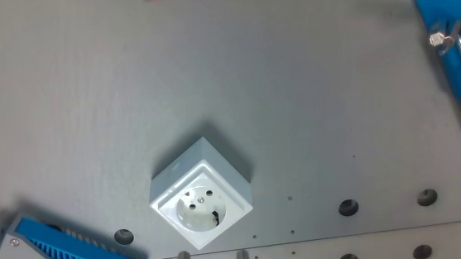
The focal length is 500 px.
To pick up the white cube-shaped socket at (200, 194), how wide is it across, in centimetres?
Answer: ~7.4 cm.
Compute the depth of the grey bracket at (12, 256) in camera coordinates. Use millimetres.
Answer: ~437 mm.
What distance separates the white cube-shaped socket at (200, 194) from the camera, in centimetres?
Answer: ~41.3 cm.
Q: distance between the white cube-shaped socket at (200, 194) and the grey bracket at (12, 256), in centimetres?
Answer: ~17.5 cm.
